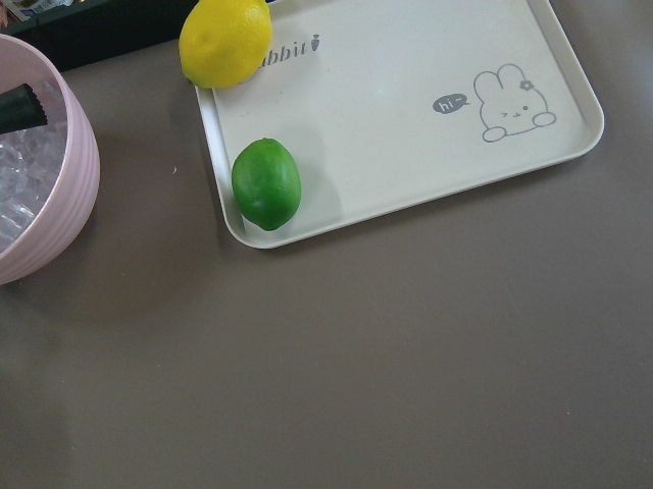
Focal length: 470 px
Determine whether the spot at pixel (149, 234) or the spot at pixel (33, 266) is closer to the camera.

Pretty sure it's the spot at pixel (33, 266).

Could you tell me how far apart the cream tray @ (408, 112) and the lemon @ (225, 43) really are, in cm?

Straight line: 15.7 cm.

What's the depth of the lemon @ (225, 43) in this frame, in cm?

Maybe 37.4 cm.

Compute the depth of the spot at pixel (299, 210) in camera coordinates. In cm, please.

It's 38.5 cm away.

I want to know how far the spot at pixel (338, 130) is from the camera. In cm, please.

Looks like 40.0 cm.

Relative to the camera, is the spot at pixel (106, 118) farther off than the spot at pixel (635, 462)?

Yes

